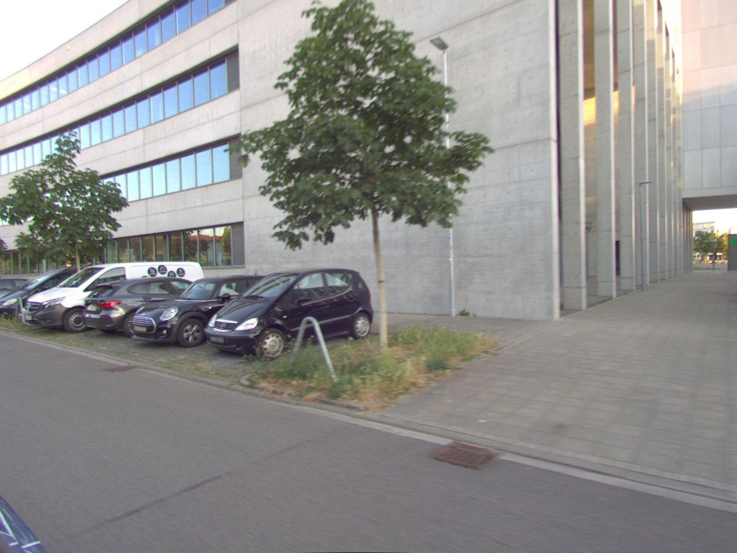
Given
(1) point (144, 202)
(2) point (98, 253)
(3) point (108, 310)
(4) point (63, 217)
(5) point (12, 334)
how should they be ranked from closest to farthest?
(3) point (108, 310)
(5) point (12, 334)
(4) point (63, 217)
(2) point (98, 253)
(1) point (144, 202)

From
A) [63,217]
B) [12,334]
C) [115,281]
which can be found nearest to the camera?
[115,281]

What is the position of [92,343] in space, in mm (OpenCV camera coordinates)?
(-6972, 1543, 10531)

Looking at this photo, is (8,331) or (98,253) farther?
(98,253)

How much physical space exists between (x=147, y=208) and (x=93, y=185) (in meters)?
6.08

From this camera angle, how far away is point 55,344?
34.6ft

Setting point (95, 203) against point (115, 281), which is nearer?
point (115, 281)

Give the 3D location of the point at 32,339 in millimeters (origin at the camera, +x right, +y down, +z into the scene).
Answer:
(-9196, 1598, 11461)

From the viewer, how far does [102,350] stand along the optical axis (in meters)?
9.47

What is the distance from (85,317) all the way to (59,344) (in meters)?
0.81

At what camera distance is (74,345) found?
33.6 feet

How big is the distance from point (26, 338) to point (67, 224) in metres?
4.43

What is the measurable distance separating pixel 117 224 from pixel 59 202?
75.7 inches

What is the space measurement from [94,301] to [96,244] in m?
4.93

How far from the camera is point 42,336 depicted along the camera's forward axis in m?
11.9

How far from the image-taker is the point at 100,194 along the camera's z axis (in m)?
15.1

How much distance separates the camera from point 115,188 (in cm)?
1586

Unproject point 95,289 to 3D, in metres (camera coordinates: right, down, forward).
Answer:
(-7.58, 0.33, 11.57)

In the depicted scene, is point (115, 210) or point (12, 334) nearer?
point (12, 334)

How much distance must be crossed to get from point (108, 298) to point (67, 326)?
2.41 meters

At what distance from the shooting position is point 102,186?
1495 centimetres

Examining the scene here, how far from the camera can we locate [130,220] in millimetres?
23156

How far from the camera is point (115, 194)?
1587 cm
